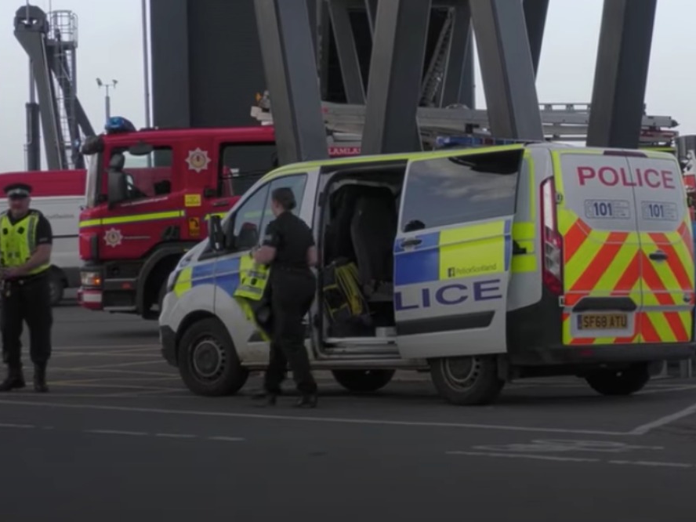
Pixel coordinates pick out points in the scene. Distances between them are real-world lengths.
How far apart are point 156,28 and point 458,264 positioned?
22993mm

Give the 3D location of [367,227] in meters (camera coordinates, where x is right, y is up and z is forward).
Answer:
(0.16, 0.28, 13.46)

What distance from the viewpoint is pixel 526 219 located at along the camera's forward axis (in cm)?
1167

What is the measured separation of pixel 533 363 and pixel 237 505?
15.7ft

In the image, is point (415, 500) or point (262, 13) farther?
point (262, 13)

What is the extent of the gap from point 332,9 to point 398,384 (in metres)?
14.5

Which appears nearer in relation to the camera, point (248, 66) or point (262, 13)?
point (262, 13)

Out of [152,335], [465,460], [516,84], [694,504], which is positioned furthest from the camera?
[152,335]

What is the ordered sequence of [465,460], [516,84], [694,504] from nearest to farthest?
[694,504]
[465,460]
[516,84]

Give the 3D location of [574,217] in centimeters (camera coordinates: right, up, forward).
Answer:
(167, 32, 1165)

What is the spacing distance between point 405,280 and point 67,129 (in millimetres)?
48597

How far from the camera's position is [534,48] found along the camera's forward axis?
26.1 m

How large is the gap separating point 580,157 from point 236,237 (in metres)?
3.31

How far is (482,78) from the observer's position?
16613 millimetres

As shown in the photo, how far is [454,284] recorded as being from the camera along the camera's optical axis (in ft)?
39.8

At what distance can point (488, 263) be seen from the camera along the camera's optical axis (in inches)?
466

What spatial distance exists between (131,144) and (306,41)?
4807 mm

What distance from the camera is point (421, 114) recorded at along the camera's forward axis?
2135cm

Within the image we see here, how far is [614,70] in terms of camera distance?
16.1m

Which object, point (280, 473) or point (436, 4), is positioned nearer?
point (280, 473)

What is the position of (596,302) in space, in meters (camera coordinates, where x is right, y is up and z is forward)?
(1.86, -0.31, 11.77)

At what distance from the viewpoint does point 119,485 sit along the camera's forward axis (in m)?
8.02

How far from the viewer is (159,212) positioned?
2109cm
